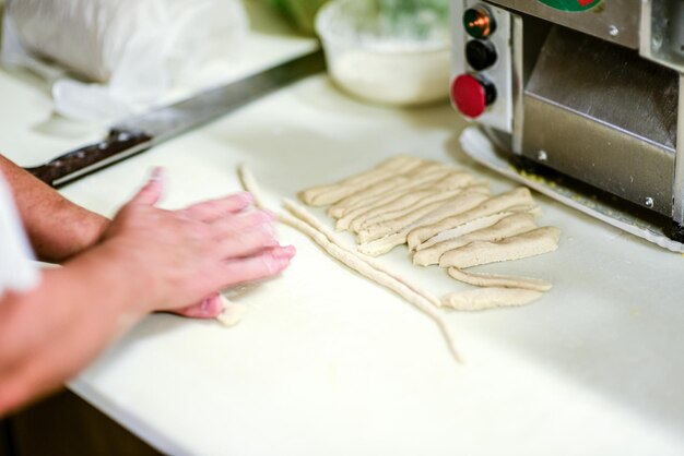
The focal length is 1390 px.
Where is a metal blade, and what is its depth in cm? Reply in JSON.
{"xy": [220, 100], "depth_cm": 160.0}
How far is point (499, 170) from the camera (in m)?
1.39
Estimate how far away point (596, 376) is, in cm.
114.0
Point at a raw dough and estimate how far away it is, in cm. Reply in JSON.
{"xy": [356, 262], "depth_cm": 127.5}
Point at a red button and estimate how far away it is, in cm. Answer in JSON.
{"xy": [469, 95], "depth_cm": 137.1}
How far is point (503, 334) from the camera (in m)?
1.19
